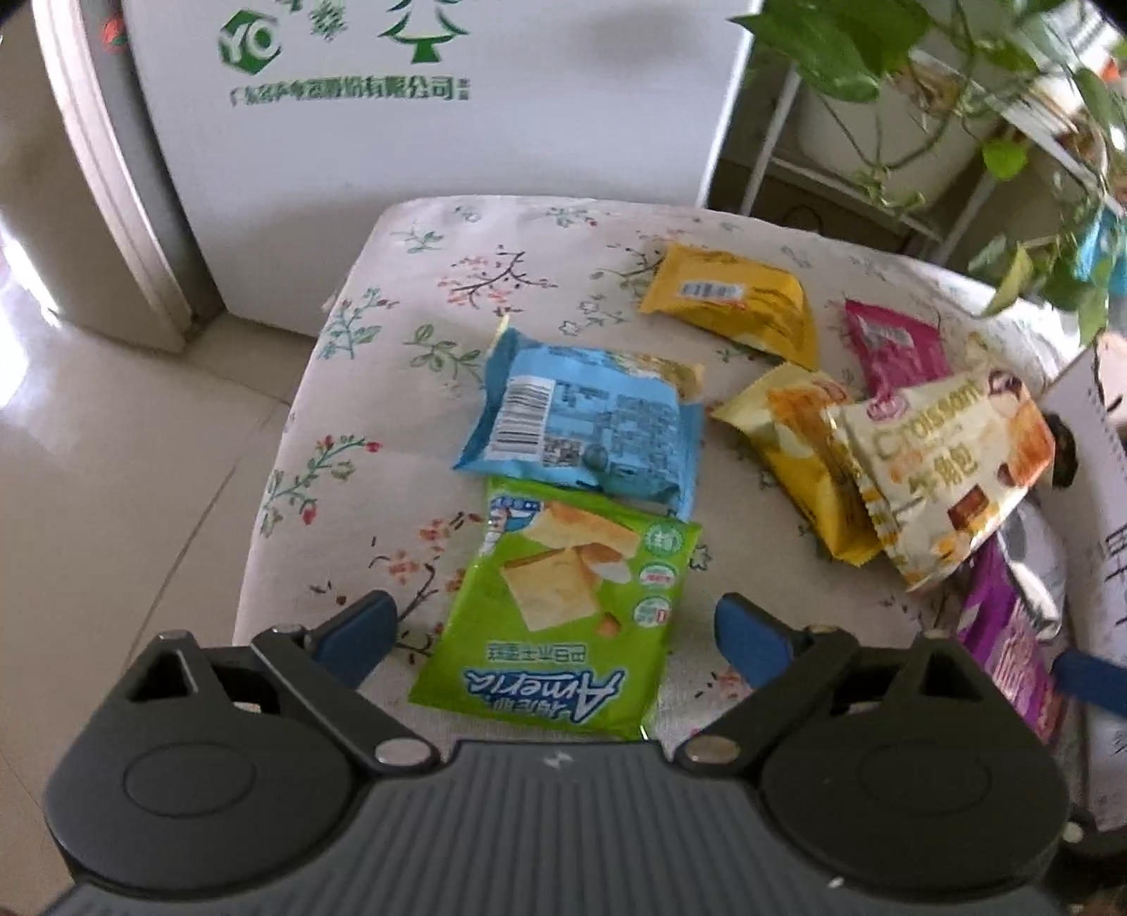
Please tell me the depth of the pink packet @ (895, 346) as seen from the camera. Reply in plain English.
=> The camera is separated from the pink packet @ (895, 346) by 22.3 centimeters.
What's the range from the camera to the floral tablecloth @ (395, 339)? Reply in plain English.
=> Measured from the camera, the floral tablecloth @ (395, 339) is 21.0 centimeters away.
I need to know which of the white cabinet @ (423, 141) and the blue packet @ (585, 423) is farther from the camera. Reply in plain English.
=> Looking at the white cabinet @ (423, 141) and the blue packet @ (585, 423), the one further back is the white cabinet.
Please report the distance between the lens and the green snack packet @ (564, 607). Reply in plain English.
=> Along the camera's viewing axis, the green snack packet @ (564, 607) is 14.1 centimeters out.
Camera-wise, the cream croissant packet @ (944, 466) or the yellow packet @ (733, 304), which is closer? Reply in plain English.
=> Depth-wise, of the cream croissant packet @ (944, 466) and the yellow packet @ (733, 304), the nearer is the cream croissant packet.
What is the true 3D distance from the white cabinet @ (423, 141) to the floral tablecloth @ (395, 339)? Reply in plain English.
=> The floral tablecloth @ (395, 339) lies at a distance from the white cabinet @ (423, 141) of about 18.9 centimeters.
